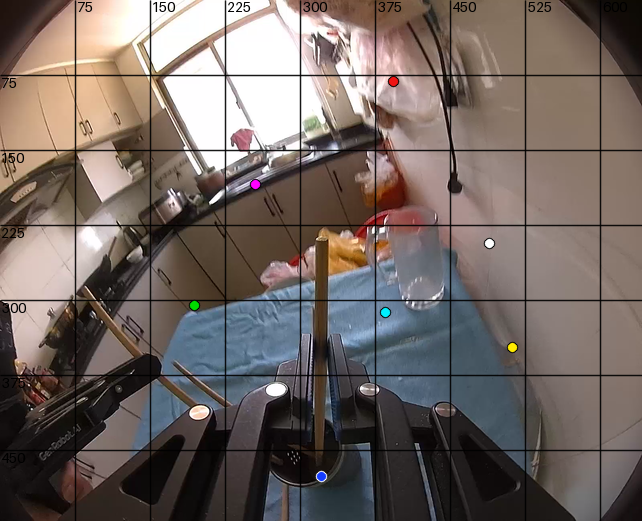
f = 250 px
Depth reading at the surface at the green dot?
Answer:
1498mm
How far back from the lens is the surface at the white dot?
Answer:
428mm
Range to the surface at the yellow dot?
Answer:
388mm
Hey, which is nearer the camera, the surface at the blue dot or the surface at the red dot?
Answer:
The surface at the blue dot
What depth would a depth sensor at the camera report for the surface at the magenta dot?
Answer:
1303mm
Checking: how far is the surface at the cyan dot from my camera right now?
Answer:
408mm
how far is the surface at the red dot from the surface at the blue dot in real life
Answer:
643mm
